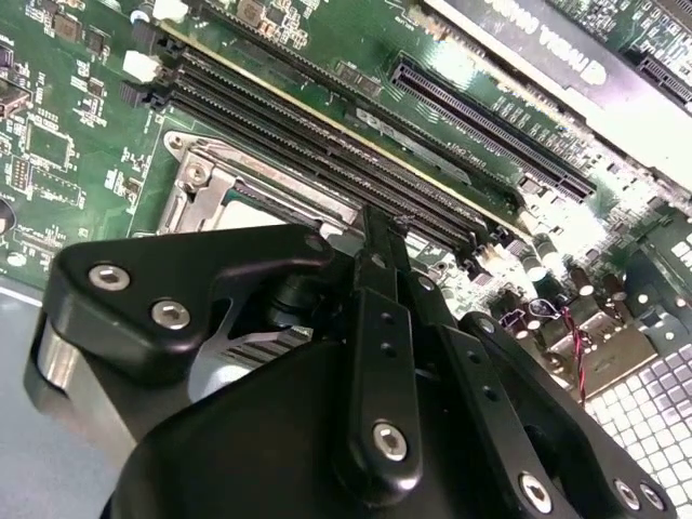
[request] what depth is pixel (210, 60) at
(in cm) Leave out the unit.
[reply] 14.1
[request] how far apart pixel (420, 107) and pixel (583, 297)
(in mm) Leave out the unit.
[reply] 123
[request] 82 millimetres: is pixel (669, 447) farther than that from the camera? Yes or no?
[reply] Yes.
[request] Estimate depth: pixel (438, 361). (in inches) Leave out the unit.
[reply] 3.7
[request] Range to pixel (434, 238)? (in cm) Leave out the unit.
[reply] 18.4
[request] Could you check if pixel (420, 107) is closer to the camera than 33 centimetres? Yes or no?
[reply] Yes.
